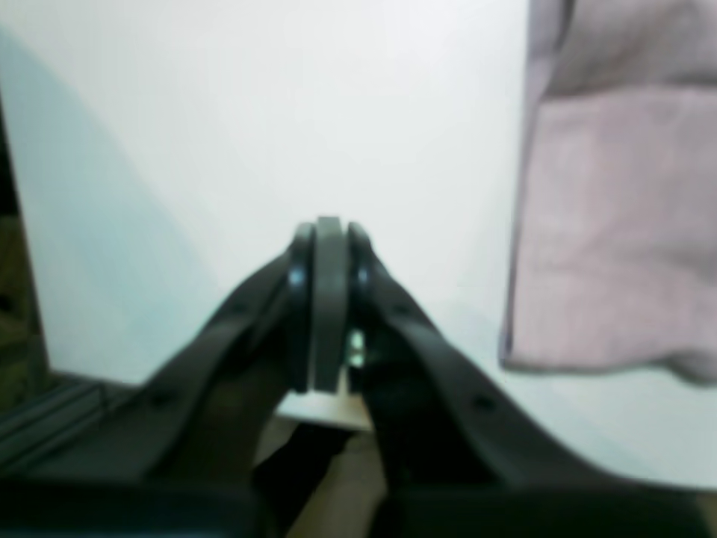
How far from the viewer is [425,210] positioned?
152 mm

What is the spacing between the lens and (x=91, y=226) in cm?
20.0

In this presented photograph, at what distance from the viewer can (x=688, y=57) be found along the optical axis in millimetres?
125

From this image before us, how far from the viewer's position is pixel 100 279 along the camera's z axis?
20.5cm

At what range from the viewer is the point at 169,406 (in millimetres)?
60

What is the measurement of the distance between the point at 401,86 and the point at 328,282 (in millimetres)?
90

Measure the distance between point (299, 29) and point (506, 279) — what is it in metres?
0.121

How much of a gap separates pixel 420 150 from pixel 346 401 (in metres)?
0.107

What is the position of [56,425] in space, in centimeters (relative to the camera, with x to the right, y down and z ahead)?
(-38.5, 20.0, 47.9)

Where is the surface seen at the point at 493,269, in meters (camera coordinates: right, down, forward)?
(0.047, 0.000, 0.149)

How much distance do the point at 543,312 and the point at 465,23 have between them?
0.101m

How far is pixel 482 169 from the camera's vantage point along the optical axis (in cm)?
14.4

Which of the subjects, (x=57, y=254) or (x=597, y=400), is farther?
(x=57, y=254)

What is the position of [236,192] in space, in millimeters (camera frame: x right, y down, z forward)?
(-53, -33, 173)

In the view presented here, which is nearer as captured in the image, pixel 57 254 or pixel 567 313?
pixel 567 313

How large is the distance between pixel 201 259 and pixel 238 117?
2.59 inches

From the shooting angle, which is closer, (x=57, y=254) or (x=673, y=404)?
(x=673, y=404)

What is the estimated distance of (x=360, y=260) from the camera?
10.0cm

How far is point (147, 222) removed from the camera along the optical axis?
18.9cm

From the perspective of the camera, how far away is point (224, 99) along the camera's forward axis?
16.7 cm

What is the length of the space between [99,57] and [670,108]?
8.92 inches
